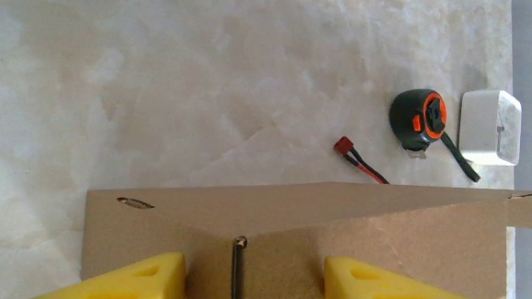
- I want to add a text label beside the tape measure seen at 418,114 on its side facing the gripper. Should it go to the left or right of the tape measure seen at 418,114?
= left
- Which way should the wrist camera pan, right or left, to bring the tape measure seen at 418,114 to the middle of the image?
= right
- In photo terms, if a rope tied to the box seen at 438,236 is pulled rightwards, does the box seen at 438,236 move toward the centre or away from the centre?
= away from the centre
